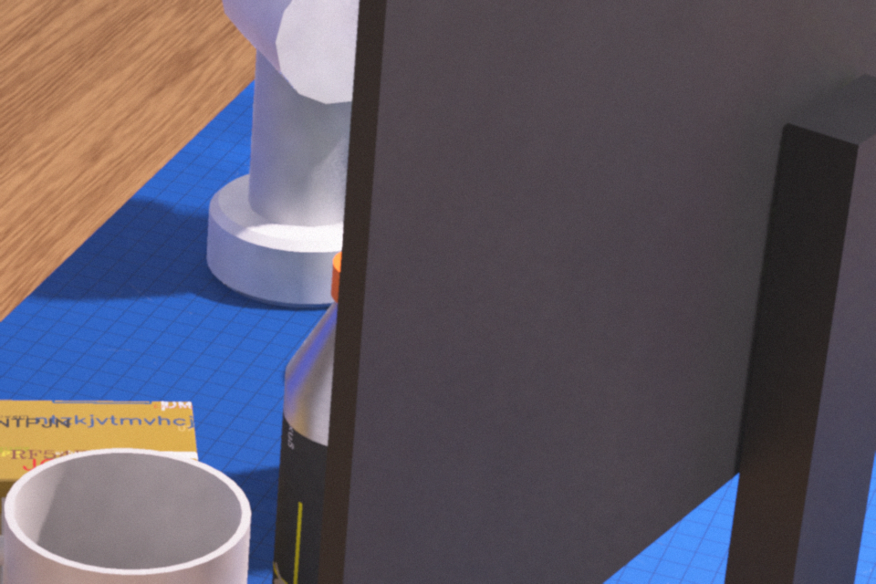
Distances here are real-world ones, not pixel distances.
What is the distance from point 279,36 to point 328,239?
0.352 ft

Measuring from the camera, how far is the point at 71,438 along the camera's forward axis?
118.2 cm

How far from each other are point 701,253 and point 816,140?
56 millimetres

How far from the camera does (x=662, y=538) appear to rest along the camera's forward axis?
1.300 metres

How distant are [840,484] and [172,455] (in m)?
0.246

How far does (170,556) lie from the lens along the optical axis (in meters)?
1.153

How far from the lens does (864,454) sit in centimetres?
106.9

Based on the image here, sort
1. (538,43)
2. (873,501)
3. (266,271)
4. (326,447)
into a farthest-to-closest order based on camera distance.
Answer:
(266,271)
(873,501)
(326,447)
(538,43)

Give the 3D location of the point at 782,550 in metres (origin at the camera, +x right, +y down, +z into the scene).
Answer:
(0.115, 0.087, 1.045)

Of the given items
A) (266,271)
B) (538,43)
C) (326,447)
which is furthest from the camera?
(266,271)

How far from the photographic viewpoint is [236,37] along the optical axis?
3.414 m

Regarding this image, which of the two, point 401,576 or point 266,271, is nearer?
point 401,576

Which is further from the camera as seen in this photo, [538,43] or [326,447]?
[326,447]

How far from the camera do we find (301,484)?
117.3 centimetres

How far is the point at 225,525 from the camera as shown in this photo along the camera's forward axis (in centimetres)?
112.8

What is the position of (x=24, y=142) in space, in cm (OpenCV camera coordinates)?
(-41.4, -14.9, 312.3)

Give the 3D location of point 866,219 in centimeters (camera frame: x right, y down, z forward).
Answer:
(13.7, -2.3, 100.1)

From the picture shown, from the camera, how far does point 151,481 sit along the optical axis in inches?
44.92

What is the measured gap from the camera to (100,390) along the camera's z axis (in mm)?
1377

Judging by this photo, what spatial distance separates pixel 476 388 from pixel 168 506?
0.308m

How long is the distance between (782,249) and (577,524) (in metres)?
0.123

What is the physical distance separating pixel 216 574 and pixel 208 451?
0.258 meters

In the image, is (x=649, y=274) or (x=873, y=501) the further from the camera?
(x=873, y=501)
